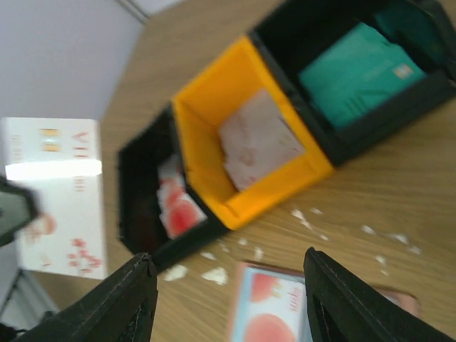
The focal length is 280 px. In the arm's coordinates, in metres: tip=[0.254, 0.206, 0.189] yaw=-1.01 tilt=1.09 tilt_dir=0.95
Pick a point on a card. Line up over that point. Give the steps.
Card: at (53, 157)
Going straight down, the gripper lands at: (363, 298)
Gap right in the image ≈ -0.085 m
Gap up in the image ≈ 0.059 m
Image right, in the arm's axes = (cos(yaw), sin(yaw)) = (cos(-1.01), sin(-1.01)) = (0.532, -0.847)
Image up, in the arm's axes = (-sin(yaw), cos(yaw)) = (0.847, 0.532)
Move = gap right · image right + gap up · image up = -0.085 · (0.532, -0.847) + 0.059 · (0.847, 0.532) = (0.005, 0.103) m
New position = tip + move = (0.254, 0.206) + (0.005, 0.103) = (0.259, 0.309) m
Distance to move = √(0.005² + 0.103²) = 0.103 m
Lined up to begin with (within 0.02 m)? 0.103 ≥ 0.02, so no
